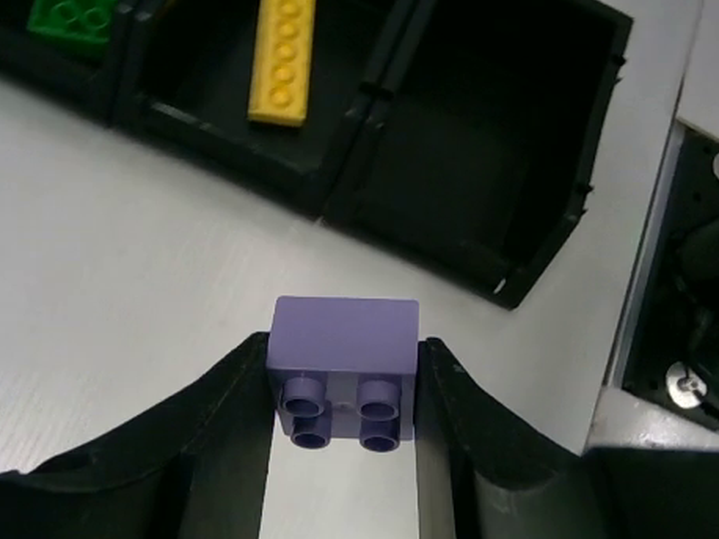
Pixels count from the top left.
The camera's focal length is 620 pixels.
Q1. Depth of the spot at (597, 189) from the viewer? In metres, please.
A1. ~0.409 metres

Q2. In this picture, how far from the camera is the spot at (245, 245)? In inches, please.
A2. ~13.7 inches

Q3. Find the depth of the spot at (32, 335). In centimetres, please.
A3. ~31.1 centimetres

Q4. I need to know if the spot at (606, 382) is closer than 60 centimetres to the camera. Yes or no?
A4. yes

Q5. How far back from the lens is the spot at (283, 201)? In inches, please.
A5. ~13.1 inches

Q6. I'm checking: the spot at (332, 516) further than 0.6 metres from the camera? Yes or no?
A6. no

